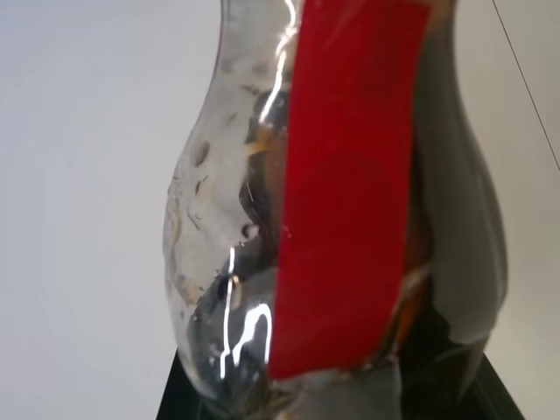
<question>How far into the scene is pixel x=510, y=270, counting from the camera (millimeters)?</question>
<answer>274</answer>
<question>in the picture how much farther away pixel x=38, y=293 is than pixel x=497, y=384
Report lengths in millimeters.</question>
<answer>254</answer>
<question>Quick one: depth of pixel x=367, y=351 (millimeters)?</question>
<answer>62</answer>
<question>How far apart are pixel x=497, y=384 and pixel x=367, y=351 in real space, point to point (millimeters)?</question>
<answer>28</answer>
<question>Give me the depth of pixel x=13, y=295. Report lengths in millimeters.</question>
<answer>321</answer>
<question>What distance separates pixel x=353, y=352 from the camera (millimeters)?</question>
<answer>63</answer>
